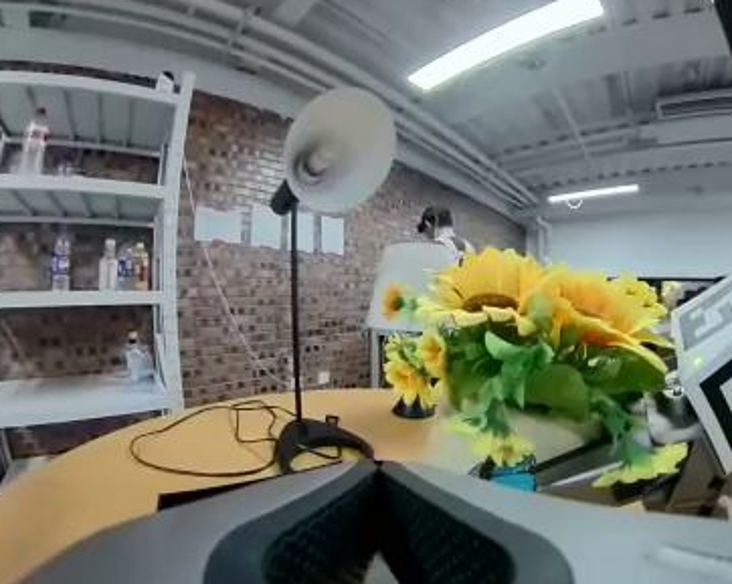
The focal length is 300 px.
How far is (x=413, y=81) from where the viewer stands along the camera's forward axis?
175.7 cm

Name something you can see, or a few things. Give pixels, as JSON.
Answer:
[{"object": "flowers", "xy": [546, 332]}]

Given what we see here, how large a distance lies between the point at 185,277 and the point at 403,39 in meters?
2.298

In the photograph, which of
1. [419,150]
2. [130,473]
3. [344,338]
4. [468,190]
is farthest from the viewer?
[468,190]

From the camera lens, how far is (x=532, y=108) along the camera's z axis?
261.8 cm

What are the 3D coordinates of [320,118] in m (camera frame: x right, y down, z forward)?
(-0.054, -0.208, 0.339)

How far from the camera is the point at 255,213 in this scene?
6.424 feet

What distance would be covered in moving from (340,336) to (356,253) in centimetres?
70.4

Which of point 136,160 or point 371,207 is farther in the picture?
point 371,207

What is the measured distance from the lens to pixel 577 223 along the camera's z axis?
4428 millimetres

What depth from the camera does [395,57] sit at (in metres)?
2.175

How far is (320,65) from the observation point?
1.864 meters

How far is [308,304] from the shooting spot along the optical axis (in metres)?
2.224

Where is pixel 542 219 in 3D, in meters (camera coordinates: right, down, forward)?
(3.014, -1.283, 4.739)

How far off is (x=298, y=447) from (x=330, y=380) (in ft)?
6.433

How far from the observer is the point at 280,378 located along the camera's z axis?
204.0 cm

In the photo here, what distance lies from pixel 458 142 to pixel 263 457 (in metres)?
3.078

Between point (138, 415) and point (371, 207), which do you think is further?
point (371, 207)
